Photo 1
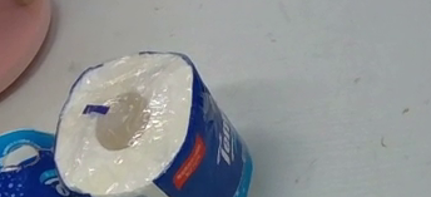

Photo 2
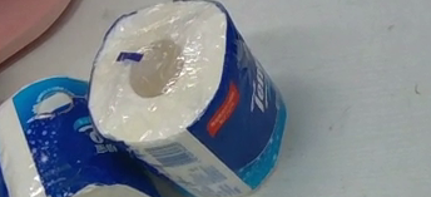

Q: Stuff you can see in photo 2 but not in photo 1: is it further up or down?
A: down
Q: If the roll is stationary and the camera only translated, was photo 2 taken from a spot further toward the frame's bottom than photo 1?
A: yes
